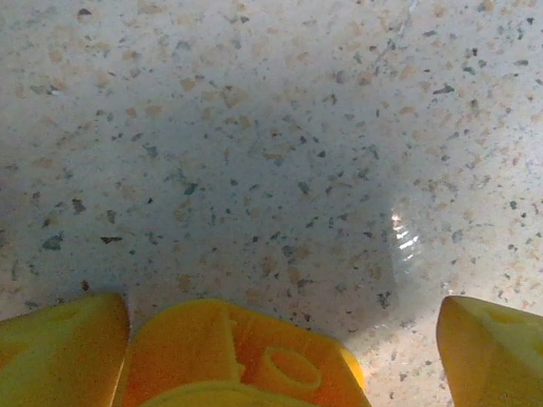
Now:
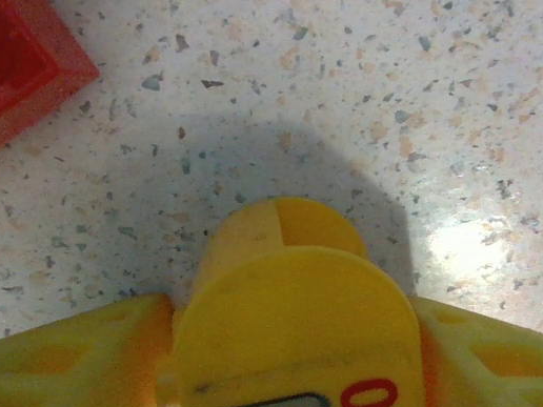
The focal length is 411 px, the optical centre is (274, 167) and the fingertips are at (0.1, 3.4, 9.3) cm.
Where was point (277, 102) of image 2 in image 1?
[174, 249]
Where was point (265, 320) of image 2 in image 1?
out of view
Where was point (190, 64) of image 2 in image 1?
[89, 224]
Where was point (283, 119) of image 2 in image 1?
[181, 263]
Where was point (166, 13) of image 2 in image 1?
[62, 181]
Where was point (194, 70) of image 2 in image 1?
[92, 229]
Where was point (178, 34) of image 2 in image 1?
[74, 198]
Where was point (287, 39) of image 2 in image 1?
[179, 194]
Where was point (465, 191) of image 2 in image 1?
[350, 306]
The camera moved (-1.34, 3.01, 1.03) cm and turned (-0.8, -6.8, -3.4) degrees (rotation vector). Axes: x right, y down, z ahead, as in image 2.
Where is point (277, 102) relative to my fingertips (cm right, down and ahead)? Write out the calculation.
Match in image 1: (174, 249)
Lens distortion: small
Without the rotation = (174, 249) rotated by (0.8, 6.8, 3.4) degrees = (220, 237)
Shift in y = 237 - 102 = 135 px
Pixels from centre = 237 - 167 = 70 px
Depth = (focal length * move down - pixels from centre * move ahead) / shift = (411 * 3.01 - 70 * 1.03) / 135 = (1237.11 - 72.1) / 135 = 1165.01 / 135 = 8.6 cm
Right of the camera = (x - centre x) * depth / focal length = (277 - 274) * 8.6 / 411 = 0.1 cm
Down from the camera = (y - centre y) * depth / focal length = (102 - 167) * 8.6 / 411 = -1.4 cm
Offset = (right, down, depth) - fingertips = (0.1, -1.4, 8.6) - (0.1, 3.4, 9.3) = (0.0, -4.8, -0.7) cm
Between the fingers? no
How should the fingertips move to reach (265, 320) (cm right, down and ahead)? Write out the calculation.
Match in image 1: out of view, so can't triangulate
Depth ≈ 6.2 cm
Right of the camera = (x - centre x) * depth / focal length = (265 - 274) * 6.2 / 411 = -0.1 cm
Down from the camera = (y - centre y) * depth / focal length = (320 - 167) * 6.2 / 411 = 2.3 cm
Offset = (right, down, depth) - fingertips = (-0.1, 2.3, 6.2) - (0.1, 3.4, 9.3) = (-0.2, -1.1, -3.1) cm
Between the fingers? no
